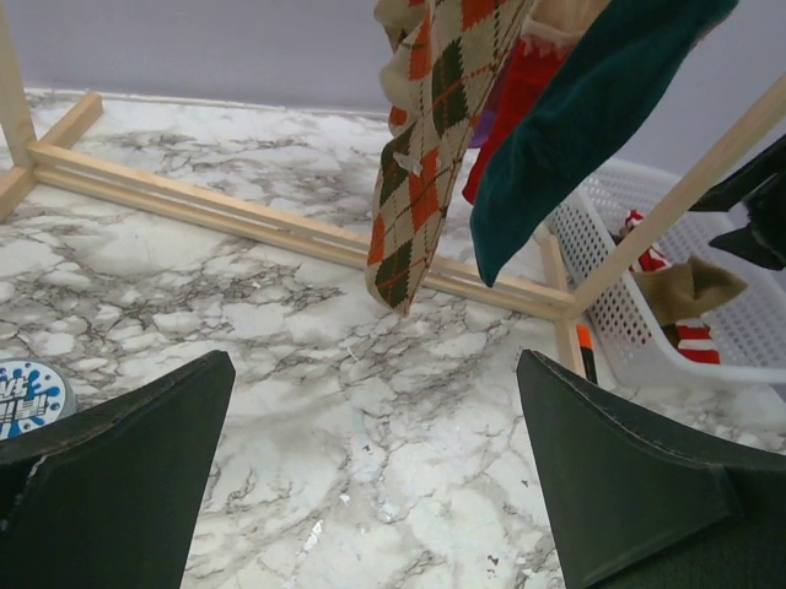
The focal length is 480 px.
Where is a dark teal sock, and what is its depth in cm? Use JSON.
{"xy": [620, 68], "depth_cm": 27.7}
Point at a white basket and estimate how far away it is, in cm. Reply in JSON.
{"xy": [749, 325], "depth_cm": 63.1}
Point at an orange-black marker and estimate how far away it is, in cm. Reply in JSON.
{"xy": [585, 338], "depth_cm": 56.8}
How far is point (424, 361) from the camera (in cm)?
49.2
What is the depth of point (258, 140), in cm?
62.2
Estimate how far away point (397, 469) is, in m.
0.414
